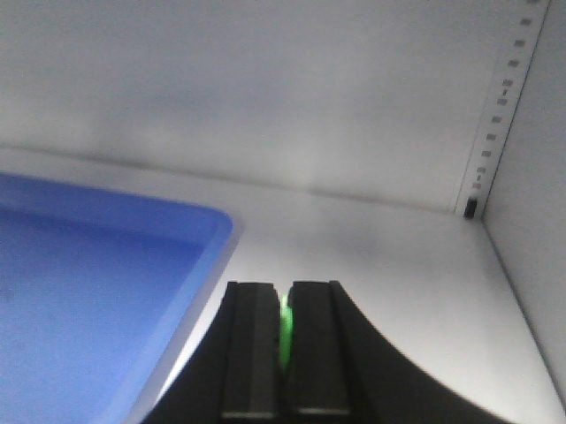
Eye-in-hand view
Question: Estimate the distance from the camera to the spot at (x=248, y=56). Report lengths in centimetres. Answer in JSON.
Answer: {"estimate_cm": 50.6}

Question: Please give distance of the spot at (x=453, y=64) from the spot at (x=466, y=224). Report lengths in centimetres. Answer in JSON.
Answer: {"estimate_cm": 17.8}

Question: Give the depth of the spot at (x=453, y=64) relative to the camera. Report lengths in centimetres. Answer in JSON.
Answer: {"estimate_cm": 47.1}

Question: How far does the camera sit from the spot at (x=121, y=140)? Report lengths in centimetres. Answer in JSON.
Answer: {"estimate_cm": 58.5}

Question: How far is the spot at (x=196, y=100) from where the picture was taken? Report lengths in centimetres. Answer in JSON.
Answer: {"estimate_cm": 54.1}

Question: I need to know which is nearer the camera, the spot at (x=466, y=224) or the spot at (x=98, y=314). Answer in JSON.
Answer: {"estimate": "spot at (x=98, y=314)"}

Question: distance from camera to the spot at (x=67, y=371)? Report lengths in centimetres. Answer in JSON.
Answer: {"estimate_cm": 28.5}

